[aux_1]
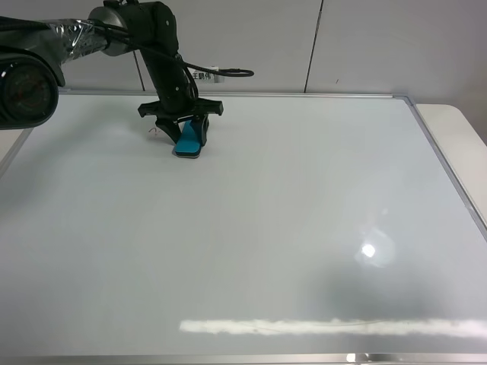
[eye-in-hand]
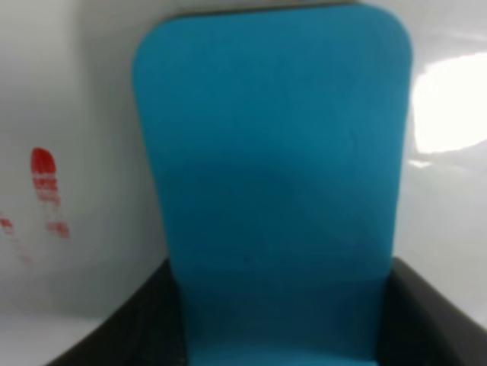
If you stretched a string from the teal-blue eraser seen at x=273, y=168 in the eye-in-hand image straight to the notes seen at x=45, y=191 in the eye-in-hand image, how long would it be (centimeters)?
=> 5.6cm
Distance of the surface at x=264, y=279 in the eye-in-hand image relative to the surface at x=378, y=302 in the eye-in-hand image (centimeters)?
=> 2.6cm
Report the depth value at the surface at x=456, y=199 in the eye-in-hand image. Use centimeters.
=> 11.9cm
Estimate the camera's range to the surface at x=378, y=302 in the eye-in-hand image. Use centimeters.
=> 10.4cm
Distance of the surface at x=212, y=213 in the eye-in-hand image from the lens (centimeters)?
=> 9.7cm
